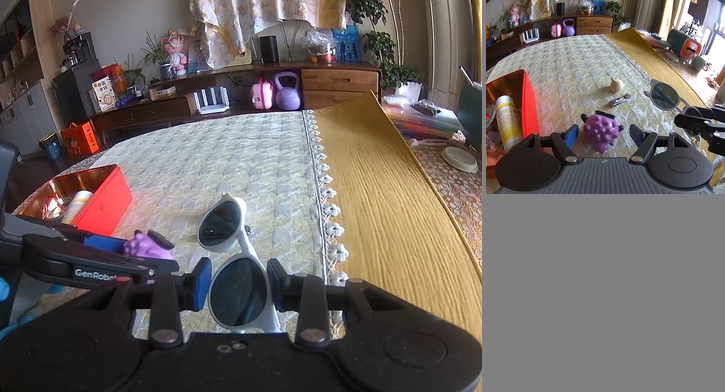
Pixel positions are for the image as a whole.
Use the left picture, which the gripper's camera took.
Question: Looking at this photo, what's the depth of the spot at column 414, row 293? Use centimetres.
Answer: About 18.0 centimetres from the camera.

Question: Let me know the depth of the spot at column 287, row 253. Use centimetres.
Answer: About 25.1 centimetres from the camera.

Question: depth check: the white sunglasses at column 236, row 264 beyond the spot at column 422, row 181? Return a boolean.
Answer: False

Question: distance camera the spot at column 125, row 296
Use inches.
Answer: That's 2.9 inches.

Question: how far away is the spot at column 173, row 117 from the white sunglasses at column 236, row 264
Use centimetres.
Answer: That's roughly 194.5 centimetres.

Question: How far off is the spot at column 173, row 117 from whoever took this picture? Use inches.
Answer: It's 74.2 inches away.

